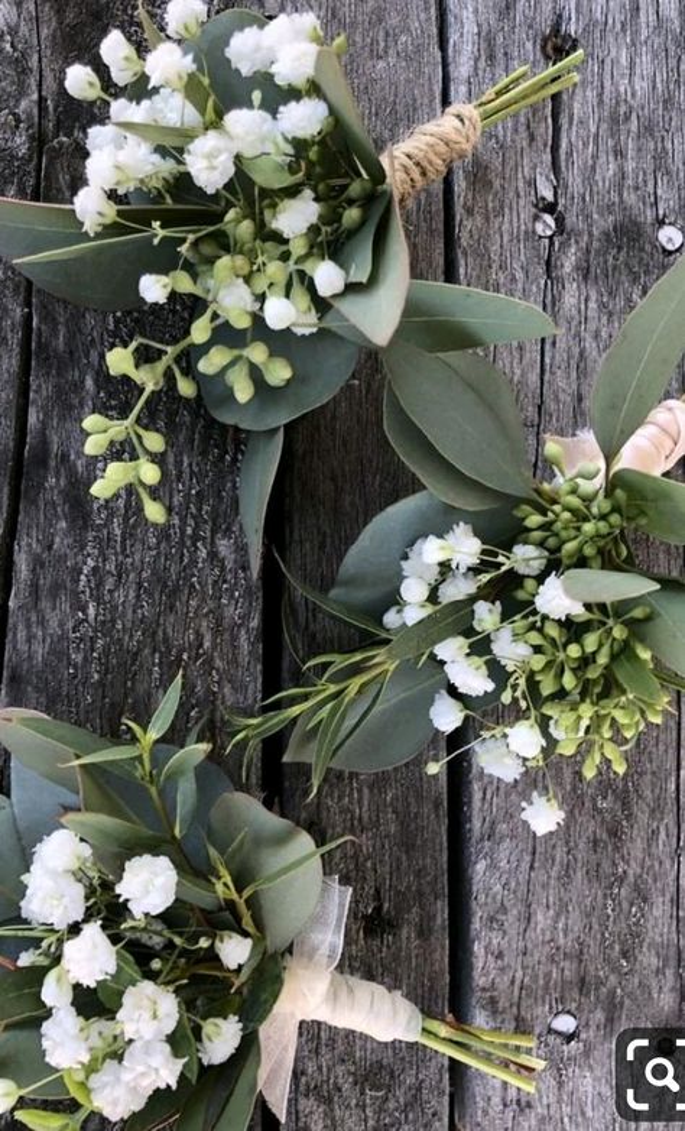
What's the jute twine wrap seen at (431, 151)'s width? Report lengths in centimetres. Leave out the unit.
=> 1.1
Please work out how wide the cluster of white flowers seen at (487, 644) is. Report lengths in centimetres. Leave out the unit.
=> 4.0
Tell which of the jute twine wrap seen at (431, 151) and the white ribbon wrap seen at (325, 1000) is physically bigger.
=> white ribbon wrap
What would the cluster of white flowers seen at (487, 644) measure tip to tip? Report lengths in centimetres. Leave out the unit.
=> 6.4
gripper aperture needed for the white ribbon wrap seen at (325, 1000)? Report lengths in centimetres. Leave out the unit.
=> 3.0
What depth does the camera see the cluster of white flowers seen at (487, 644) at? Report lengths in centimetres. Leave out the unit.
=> 36.3
